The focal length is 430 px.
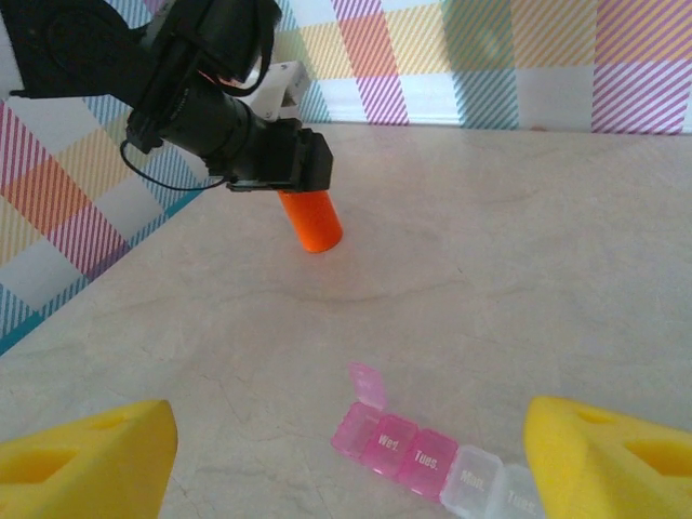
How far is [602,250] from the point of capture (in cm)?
37.5

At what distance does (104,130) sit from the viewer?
682 mm

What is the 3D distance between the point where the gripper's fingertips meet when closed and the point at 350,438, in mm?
233

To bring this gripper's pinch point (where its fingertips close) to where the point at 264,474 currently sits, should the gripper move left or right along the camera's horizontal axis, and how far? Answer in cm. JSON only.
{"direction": "left", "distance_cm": 6.1}

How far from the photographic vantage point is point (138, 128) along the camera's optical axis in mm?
313

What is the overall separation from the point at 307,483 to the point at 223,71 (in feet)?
1.017

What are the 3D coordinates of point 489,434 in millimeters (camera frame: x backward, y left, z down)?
(-296, -104, 121)

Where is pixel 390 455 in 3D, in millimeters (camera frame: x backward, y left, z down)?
(-285, -34, 131)

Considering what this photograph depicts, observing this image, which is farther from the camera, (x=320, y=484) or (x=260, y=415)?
(x=260, y=415)

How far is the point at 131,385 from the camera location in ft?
1.488

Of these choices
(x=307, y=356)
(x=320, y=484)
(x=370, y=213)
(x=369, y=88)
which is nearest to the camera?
(x=320, y=484)

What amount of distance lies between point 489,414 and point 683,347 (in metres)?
0.141

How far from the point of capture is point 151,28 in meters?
0.289

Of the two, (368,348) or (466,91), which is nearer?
(368,348)

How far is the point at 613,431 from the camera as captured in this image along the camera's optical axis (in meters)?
0.072

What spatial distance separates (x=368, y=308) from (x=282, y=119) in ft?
0.653

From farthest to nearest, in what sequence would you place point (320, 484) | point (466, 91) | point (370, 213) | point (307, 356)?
1. point (466, 91)
2. point (370, 213)
3. point (307, 356)
4. point (320, 484)

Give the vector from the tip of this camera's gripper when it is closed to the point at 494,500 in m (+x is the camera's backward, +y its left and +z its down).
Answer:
(-0.154, -0.089, 0.105)

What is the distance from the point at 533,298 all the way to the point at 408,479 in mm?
187

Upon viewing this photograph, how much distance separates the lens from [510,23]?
0.485 m

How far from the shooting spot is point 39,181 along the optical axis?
63.5 centimetres

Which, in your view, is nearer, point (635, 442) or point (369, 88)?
point (635, 442)

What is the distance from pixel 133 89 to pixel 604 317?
380mm

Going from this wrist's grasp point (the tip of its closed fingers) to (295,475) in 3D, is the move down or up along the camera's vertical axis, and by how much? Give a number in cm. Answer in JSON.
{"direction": "down", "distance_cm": 12.8}

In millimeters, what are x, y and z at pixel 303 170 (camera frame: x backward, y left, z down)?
(-400, 35, -85)

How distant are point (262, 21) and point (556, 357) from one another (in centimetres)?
33.1

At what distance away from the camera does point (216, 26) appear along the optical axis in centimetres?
29.3
